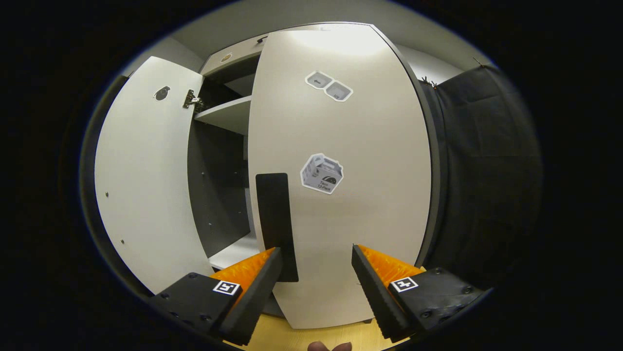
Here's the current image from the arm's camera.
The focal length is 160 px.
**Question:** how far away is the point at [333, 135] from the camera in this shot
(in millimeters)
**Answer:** 193

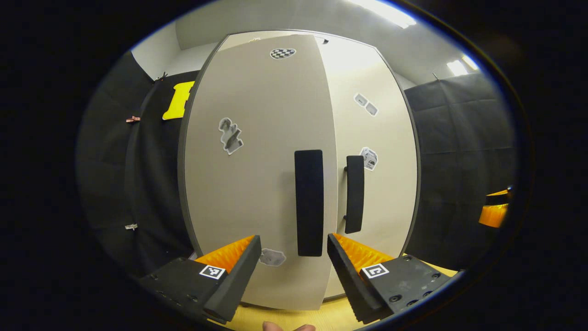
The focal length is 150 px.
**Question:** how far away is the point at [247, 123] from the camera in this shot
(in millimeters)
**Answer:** 185

